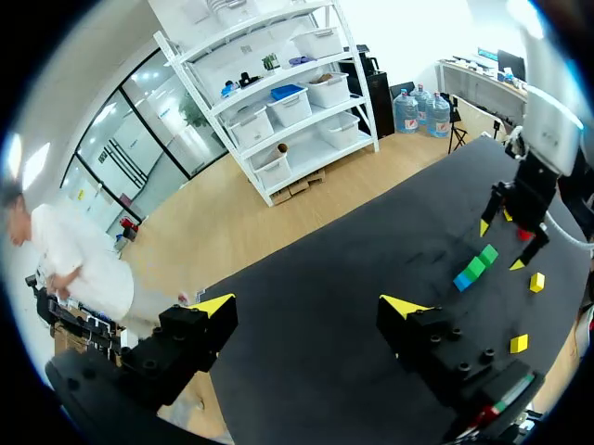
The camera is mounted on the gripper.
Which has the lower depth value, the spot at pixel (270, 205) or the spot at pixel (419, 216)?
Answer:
the spot at pixel (419, 216)
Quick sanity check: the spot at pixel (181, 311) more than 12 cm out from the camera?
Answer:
no
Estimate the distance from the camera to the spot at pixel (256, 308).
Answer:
39.9 cm
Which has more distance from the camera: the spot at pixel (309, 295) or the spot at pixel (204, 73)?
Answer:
the spot at pixel (204, 73)
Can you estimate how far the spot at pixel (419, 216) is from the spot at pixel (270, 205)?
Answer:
139.3 cm
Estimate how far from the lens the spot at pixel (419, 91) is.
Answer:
141.2 cm
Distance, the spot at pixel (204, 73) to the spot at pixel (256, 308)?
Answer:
169.8 cm
